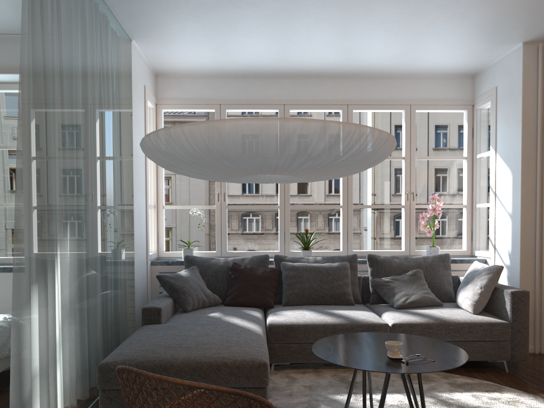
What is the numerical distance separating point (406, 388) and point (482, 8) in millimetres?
2868

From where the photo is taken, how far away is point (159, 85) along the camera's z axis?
5175mm

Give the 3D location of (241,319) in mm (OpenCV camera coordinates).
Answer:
(-239, 899, 3627)

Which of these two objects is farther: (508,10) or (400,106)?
(400,106)

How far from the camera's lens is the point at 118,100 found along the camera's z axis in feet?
12.4

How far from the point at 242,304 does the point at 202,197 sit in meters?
58.4

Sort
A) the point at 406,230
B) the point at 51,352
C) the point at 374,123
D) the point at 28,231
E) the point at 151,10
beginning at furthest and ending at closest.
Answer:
the point at 374,123, the point at 406,230, the point at 151,10, the point at 51,352, the point at 28,231

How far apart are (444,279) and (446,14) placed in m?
2.31

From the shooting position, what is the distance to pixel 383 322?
11.9 ft

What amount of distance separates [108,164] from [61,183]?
85cm

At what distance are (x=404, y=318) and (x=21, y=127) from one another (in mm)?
2970

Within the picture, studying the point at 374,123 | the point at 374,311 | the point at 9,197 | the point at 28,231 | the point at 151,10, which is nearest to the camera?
the point at 9,197

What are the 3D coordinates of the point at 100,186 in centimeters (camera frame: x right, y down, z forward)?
(-119, -12, 329)

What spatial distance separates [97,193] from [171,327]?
1072 mm

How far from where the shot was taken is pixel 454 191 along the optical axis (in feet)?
169

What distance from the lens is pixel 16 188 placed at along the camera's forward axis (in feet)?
7.05

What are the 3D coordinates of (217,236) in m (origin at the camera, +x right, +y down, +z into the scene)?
(-0.59, 0.35, 5.11)

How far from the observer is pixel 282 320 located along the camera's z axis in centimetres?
366

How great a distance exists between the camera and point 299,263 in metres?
4.44

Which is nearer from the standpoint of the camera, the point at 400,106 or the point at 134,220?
the point at 134,220

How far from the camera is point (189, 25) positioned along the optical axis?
394 centimetres

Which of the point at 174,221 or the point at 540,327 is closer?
the point at 540,327

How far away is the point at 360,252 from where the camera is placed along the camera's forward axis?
5.15 m
